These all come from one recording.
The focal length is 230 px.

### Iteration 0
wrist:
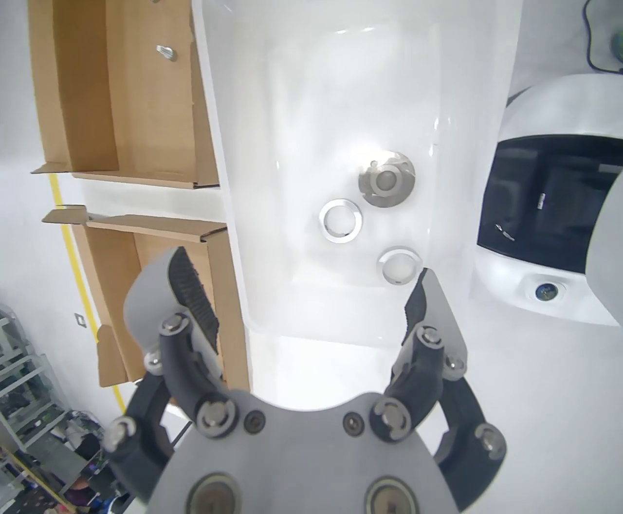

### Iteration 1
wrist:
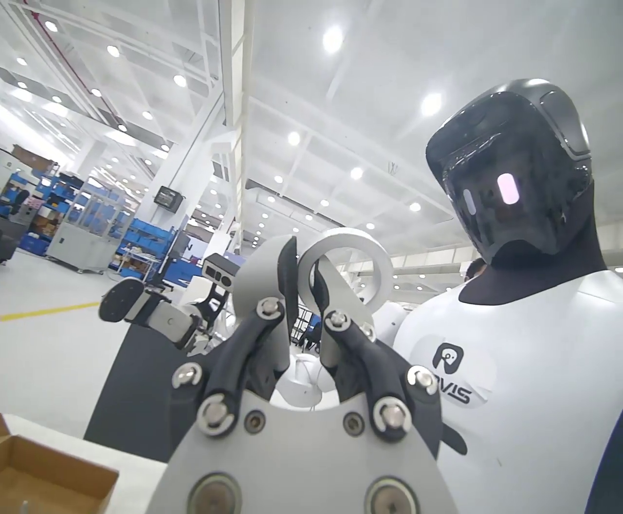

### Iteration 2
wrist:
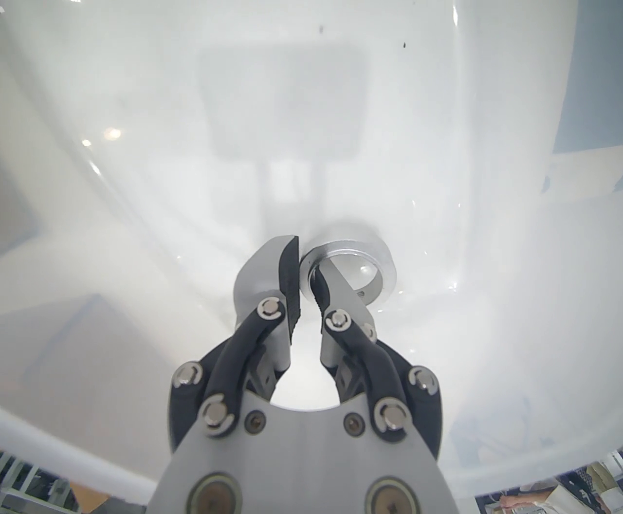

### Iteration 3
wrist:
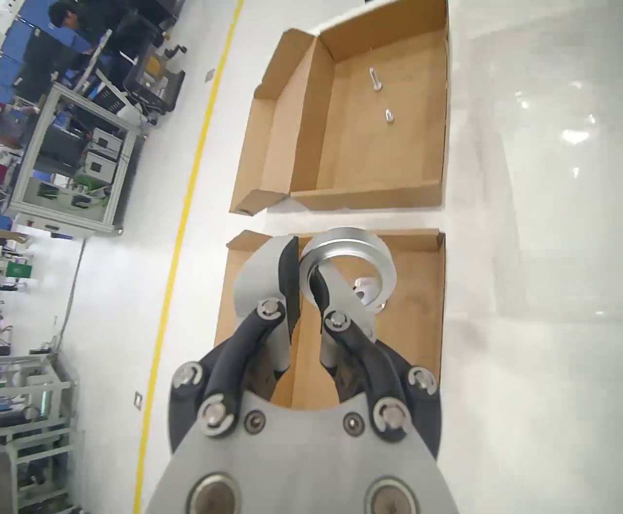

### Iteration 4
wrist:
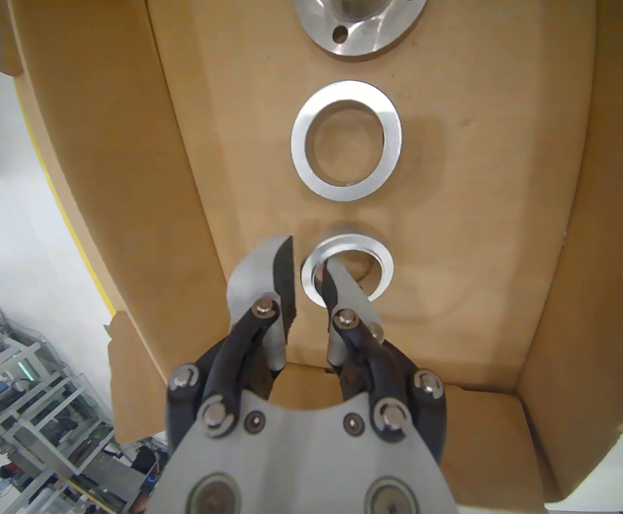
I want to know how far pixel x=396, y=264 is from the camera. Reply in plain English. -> From where the picture was taken, pixel x=396, y=264 is about 13 centimetres away.
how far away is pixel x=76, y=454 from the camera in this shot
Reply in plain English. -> From where the picture was taken, pixel x=76, y=454 is about 250 centimetres away.
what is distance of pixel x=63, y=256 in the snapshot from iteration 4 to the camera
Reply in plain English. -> The estimated depth of pixel x=63, y=256 in the snapshot from iteration 4 from the camera is 153 centimetres.
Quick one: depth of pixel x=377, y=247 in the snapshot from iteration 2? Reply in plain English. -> The range from the camera to pixel x=377, y=247 in the snapshot from iteration 2 is 13 centimetres.
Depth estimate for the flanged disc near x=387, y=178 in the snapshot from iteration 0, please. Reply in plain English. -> The range from the camera to the flanged disc near x=387, y=178 in the snapshot from iteration 0 is 24 centimetres.
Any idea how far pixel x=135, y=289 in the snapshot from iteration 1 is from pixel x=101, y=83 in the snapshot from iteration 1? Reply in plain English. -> The Euclidean distance from pixel x=135, y=289 in the snapshot from iteration 1 to pixel x=101, y=83 in the snapshot from iteration 1 measures 825 centimetres.
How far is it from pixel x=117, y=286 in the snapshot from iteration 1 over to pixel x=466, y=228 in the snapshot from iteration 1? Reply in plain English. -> The direct distance between pixel x=117, y=286 in the snapshot from iteration 1 and pixel x=466, y=228 in the snapshot from iteration 1 works out to 48 centimetres.
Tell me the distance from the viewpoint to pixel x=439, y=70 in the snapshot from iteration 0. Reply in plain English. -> The z-distance from the camera to pixel x=439, y=70 in the snapshot from iteration 0 is 20 centimetres.
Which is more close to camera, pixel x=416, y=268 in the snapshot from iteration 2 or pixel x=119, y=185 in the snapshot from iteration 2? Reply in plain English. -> Of pixel x=416, y=268 in the snapshot from iteration 2 and pixel x=119, y=185 in the snapshot from iteration 2, the one in front from the camera's view is pixel x=119, y=185 in the snapshot from iteration 2.
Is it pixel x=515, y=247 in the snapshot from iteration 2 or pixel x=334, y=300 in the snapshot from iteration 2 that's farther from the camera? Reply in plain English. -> Of pixel x=515, y=247 in the snapshot from iteration 2 and pixel x=334, y=300 in the snapshot from iteration 2, the one with the larger depth is pixel x=515, y=247 in the snapshot from iteration 2.
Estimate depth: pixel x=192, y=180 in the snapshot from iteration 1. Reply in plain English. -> The depth of pixel x=192, y=180 in the snapshot from iteration 1 is 589 centimetres.
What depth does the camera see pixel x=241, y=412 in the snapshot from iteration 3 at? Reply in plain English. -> The distance from the camera to pixel x=241, y=412 in the snapshot from iteration 3 is 6 centimetres.
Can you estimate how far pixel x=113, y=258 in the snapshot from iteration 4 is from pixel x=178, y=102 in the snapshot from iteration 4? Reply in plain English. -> As the crow flies, pixel x=178, y=102 in the snapshot from iteration 4 to pixel x=113, y=258 in the snapshot from iteration 4 is 9 centimetres.
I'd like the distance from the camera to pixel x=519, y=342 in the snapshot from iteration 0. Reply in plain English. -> The camera sees pixel x=519, y=342 in the snapshot from iteration 0 at a depth of 30 centimetres.
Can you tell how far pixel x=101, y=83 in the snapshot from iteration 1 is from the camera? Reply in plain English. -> From where the picture was taken, pixel x=101, y=83 in the snapshot from iteration 1 is about 530 centimetres away.
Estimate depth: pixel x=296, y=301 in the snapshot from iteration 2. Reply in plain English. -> The depth of pixel x=296, y=301 in the snapshot from iteration 2 is 12 centimetres.
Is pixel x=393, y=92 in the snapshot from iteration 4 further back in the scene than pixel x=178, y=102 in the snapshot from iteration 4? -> nope
